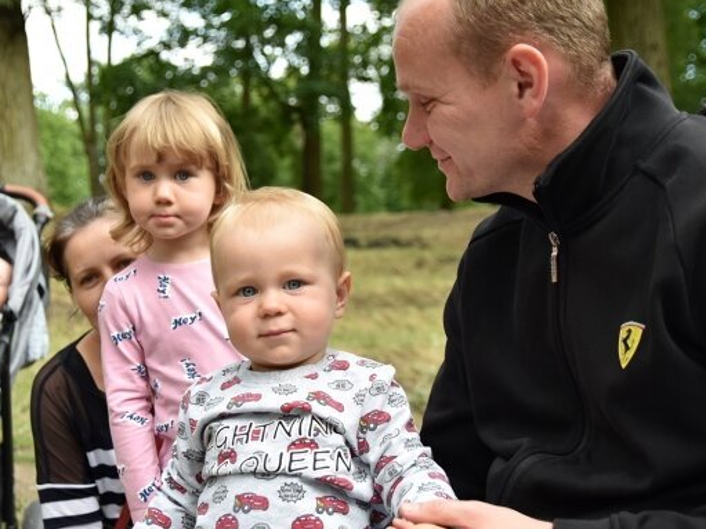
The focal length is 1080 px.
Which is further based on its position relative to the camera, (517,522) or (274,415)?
(274,415)

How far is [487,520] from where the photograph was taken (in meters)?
1.48

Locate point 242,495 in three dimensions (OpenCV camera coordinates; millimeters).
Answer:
(-182, 380, 1771)

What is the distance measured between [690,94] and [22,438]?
11793 mm

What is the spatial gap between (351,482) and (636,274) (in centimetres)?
56

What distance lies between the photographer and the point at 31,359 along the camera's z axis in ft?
13.1

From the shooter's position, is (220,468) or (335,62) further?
(335,62)

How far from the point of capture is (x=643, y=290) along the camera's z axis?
1590 millimetres

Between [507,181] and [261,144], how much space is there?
1613cm

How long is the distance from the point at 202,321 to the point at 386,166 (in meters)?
39.4

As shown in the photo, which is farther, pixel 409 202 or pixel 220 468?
pixel 409 202

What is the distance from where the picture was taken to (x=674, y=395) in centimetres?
155

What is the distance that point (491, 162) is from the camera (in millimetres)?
1826

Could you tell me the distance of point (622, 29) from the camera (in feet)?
30.5

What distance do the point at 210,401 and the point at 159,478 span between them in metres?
0.23

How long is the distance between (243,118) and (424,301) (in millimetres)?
8461

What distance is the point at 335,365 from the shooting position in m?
1.89

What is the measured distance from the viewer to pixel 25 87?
369 inches

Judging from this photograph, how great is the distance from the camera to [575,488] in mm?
1653

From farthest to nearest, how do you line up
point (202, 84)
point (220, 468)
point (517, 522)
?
1. point (202, 84)
2. point (220, 468)
3. point (517, 522)

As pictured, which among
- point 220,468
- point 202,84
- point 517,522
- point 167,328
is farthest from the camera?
point 202,84

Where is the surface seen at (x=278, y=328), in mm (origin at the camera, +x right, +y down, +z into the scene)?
(-127, 108, 1840)

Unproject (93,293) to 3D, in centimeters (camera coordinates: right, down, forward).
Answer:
(-65, 7, 268)
